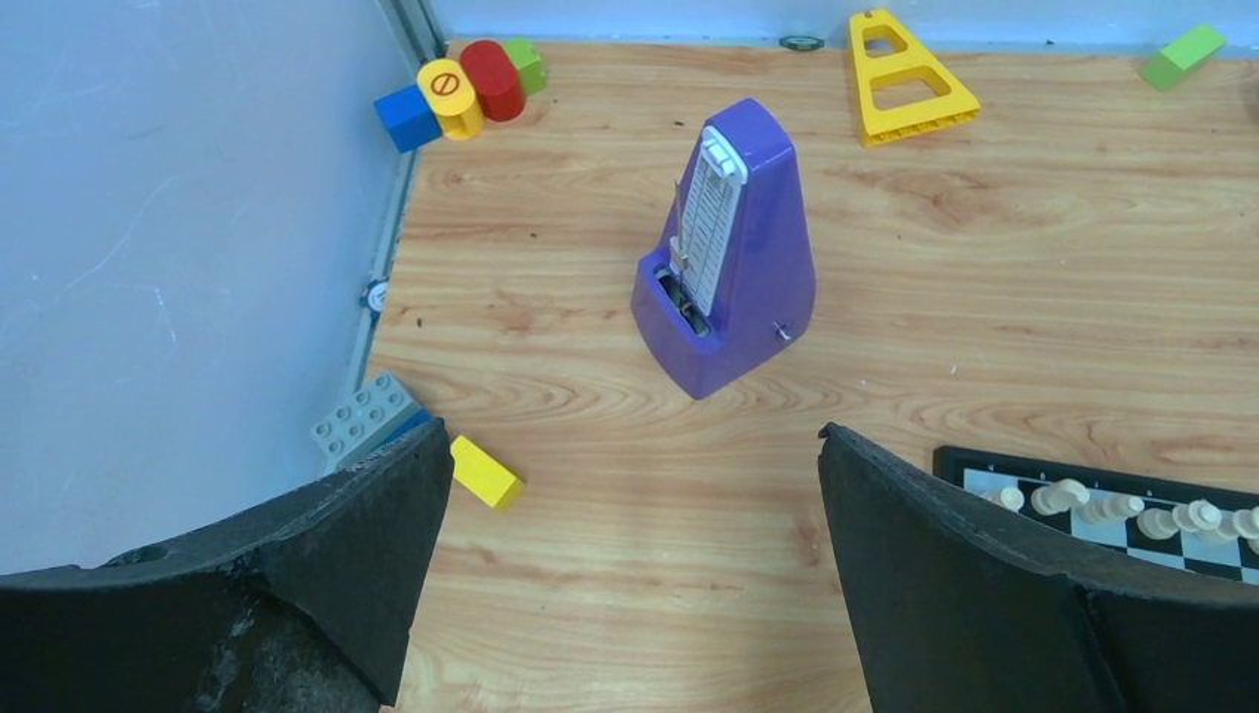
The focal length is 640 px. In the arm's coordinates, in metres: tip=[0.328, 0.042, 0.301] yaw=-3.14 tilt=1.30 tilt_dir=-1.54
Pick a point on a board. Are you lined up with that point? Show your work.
Board: pixel (982, 471)
Spot straight below the gripper: (672, 567)
Error right in the image ~ 0.198 m
Error up in the image ~ 0.057 m
Image right, in the arm's axes = (cos(yaw), sin(yaw)) = (cos(-3.14), sin(-3.14)) = (-1.000, -0.002)
Image up, in the arm's axes = (-sin(yaw), cos(yaw)) = (0.002, -1.000)
Move = error right * image right + error up * image up = 0.198 * (-1.000, -0.002) + 0.057 * (0.002, -1.000) = (-0.198, -0.057) m
Goal = tip + move = (0.328, 0.042) + (-0.198, -0.057) = (0.130, -0.015) m
Distance to move = sqrt((-0.198)**2 + (-0.057)**2) = 0.206 m
Lined up (within 0.02 m)? 0.206 >= 0.02, so no
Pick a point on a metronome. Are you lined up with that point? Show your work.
Metronome: pixel (728, 278)
Spot straight below the gripper: (672, 567)
Error right in the image ~ 0.035 m
Error up in the image ~ 0.137 m
Image right, in the arm's axes = (cos(yaw), sin(yaw)) = (cos(-3.14), sin(-3.14)) = (-1.000, -0.002)
Image up, in the arm's axes = (-sin(yaw), cos(yaw)) = (0.002, -1.000)
Move = error right * image right + error up * image up = 0.035 * (-1.000, -0.002) + 0.137 * (0.002, -1.000) = (-0.035, -0.137) m
Goal = tip + move = (0.328, 0.042) + (-0.035, -0.137) = (0.293, -0.095) m
Distance to move = sqrt((-0.035)**2 + (-0.137)**2) = 0.141 m
Lined up (within 0.02 m)? 0.141 >= 0.02, so no
